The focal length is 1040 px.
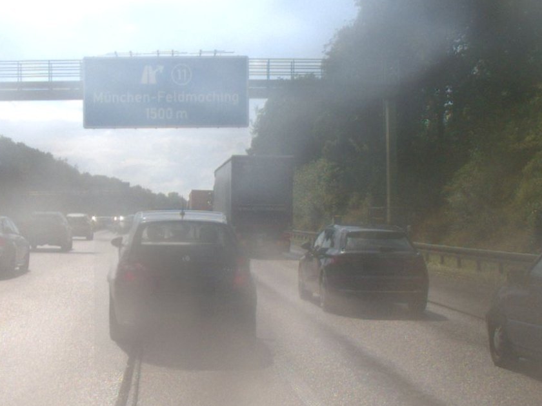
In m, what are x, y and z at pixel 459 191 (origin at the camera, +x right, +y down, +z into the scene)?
(7.61, -0.43, 43.10)

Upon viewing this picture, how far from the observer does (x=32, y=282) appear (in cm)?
2323

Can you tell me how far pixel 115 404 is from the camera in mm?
8626

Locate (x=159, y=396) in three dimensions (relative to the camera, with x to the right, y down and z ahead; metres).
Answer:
(-0.95, 1.57, 8.80)

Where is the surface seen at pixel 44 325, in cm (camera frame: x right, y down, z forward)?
(-311, 161, 1412)

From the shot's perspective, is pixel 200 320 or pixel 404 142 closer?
pixel 200 320

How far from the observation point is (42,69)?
49677mm

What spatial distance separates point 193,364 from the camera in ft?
35.7

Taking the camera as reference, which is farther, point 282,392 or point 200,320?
point 200,320

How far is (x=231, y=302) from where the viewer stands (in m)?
11.6

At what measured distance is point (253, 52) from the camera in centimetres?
5054

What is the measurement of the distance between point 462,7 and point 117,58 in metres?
16.6

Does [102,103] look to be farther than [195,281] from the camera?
Yes

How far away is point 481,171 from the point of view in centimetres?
4814

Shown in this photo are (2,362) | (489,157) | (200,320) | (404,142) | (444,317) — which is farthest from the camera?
(404,142)

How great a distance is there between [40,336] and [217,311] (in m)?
2.87

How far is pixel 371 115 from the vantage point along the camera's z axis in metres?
61.0

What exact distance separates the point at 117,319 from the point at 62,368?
1106 mm

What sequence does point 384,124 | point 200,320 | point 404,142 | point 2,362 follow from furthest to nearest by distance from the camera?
1. point 404,142
2. point 384,124
3. point 200,320
4. point 2,362

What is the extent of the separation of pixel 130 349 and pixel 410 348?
3319 mm

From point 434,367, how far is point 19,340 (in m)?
5.15

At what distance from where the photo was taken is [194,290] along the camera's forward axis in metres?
11.7

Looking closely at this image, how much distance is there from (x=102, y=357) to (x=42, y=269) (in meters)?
18.2
